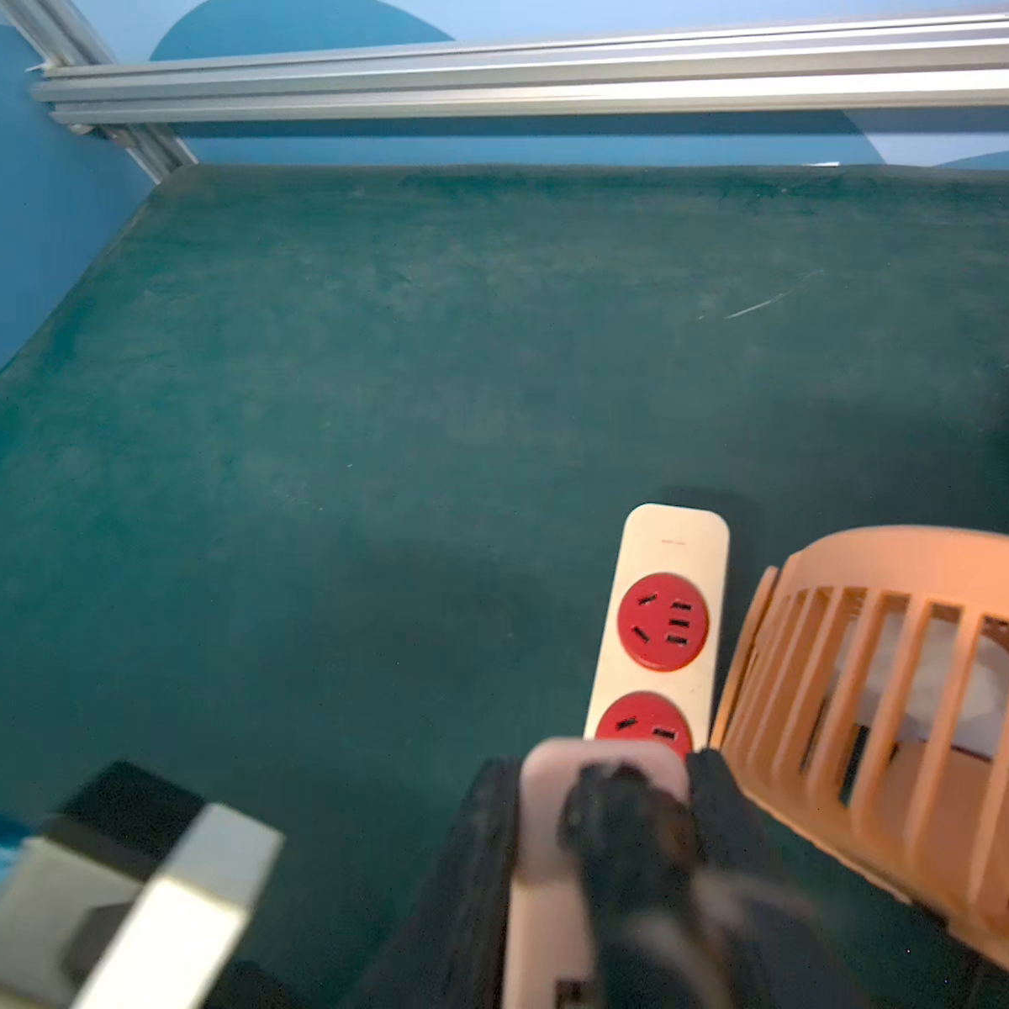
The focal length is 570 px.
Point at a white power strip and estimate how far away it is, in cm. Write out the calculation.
Location: (673, 541)
Edges: (605, 618), (719, 635)
Size in the image = √((719 - 605)² + (635 - 618)²) = 115 px
Actual size ≈ 5.0 cm
Distance = focal length × actual size / size in the image = 570 × 5.0 / 115 = 24.8 cm
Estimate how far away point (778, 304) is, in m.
0.339
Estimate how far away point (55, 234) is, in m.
0.497
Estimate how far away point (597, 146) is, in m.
0.425
